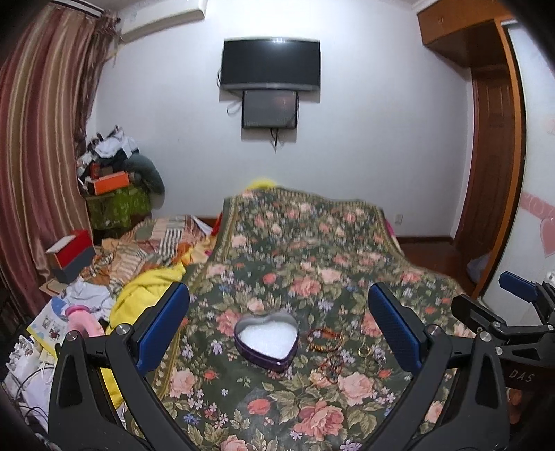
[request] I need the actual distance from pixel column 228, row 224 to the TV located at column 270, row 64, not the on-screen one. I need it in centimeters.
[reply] ~125.1 cm.
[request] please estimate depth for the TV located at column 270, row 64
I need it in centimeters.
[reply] ~122.6 cm.
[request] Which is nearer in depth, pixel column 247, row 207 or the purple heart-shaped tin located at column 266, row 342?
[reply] The purple heart-shaped tin located at column 266, row 342.
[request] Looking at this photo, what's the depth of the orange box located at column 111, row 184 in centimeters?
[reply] ~111.9 cm.
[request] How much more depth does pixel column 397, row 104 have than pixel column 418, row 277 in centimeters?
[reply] ~96.8 cm.
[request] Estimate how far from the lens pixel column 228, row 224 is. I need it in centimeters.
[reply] ~76.1 cm.
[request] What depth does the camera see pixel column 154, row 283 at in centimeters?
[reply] ~45.9 cm.
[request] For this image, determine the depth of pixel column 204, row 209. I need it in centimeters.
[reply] ~170.9 cm.
